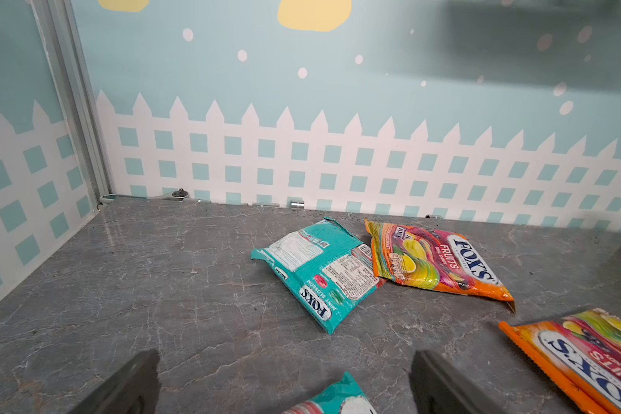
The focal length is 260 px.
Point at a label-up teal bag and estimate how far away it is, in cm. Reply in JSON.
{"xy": [321, 261], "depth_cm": 31.9}
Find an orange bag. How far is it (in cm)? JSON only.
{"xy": [590, 351], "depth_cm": 25.9}
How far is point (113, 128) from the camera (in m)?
0.452
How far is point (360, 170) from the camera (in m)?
0.497
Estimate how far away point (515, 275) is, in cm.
37.5
